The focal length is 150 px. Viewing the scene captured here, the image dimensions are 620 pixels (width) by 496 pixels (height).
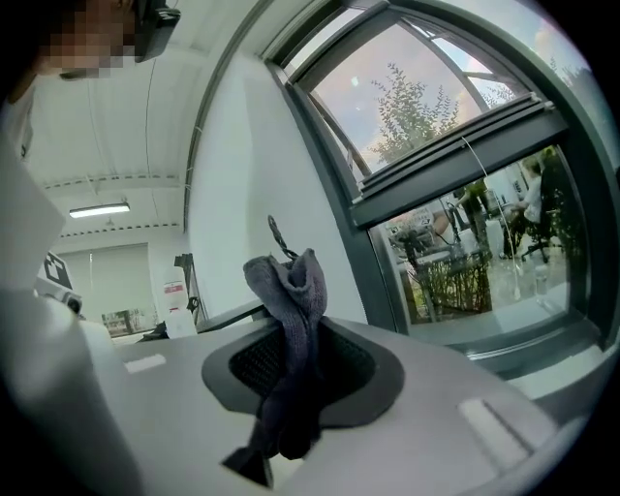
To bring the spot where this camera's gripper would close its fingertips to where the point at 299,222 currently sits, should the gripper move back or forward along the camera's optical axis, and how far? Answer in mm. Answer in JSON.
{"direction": "forward", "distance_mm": 239}

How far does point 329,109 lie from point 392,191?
50.5 cm

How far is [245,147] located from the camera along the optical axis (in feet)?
1.14

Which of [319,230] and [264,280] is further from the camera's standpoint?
[319,230]

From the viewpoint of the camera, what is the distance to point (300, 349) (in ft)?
0.29

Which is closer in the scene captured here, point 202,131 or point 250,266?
point 250,266

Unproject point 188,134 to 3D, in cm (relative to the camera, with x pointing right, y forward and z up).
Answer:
(-139.4, 119.1, 129.2)

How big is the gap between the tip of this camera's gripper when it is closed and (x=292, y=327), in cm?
2.0

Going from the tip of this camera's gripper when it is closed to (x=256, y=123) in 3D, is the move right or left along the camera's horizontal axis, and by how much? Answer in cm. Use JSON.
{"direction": "left", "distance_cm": 14.2}

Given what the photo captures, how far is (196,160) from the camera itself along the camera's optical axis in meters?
1.54

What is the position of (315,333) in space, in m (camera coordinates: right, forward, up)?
(0.006, 0.093, -0.063)

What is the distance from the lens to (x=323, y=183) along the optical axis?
44.9cm

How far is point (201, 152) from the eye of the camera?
3.980 ft

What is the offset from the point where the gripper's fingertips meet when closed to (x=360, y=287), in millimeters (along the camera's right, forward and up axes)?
(160, 286, -70)

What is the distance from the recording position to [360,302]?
0.39 meters

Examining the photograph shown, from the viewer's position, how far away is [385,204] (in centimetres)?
38.0

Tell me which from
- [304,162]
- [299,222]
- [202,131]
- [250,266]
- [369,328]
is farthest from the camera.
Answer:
[202,131]

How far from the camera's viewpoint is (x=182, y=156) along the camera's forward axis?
56.29 inches

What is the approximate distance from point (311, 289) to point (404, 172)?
403 mm

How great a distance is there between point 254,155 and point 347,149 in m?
0.34

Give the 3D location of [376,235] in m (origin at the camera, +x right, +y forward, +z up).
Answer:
(0.250, 0.497, 0.029)

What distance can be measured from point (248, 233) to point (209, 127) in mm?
1357

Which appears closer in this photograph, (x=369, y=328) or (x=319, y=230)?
(x=369, y=328)

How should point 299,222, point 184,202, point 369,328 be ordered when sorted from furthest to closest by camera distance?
point 184,202 > point 299,222 > point 369,328

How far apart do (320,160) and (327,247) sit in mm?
304

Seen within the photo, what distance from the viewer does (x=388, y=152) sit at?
1.285 ft

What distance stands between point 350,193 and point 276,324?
44.4cm
